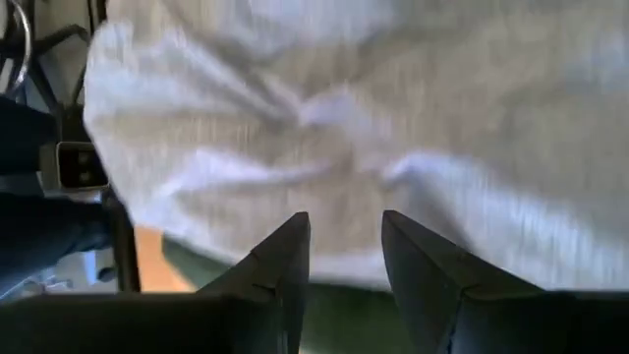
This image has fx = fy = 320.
Operator: How much is the distance from the point at (x=545, y=238) to the point at (x=139, y=114) in inches? Reply in plain English.
Robot: Looks like 8.6 inches.
Operator: How much is the distance from the point at (x=216, y=235) to the point at (x=602, y=285) in inches? Reply in plain English.
Robot: Looks like 7.1 inches.
Operator: How much is the distance from the point at (x=121, y=249) to the point at (x=71, y=235) in inches? Reply in plain English.
Robot: Looks like 21.7 inches.
Operator: does the point at (x=602, y=285) exceed 11 inches in distance from the camera
Robot: No.
Operator: From this vantage point, how far off is the point at (x=8, y=119) in inches? Reply in plain English.
Robot: About 24.0 inches from the camera.
Operator: How far back from the lens is the point at (x=139, y=114) in inches? Reply in plain English.
Robot: Maybe 7.5 inches.
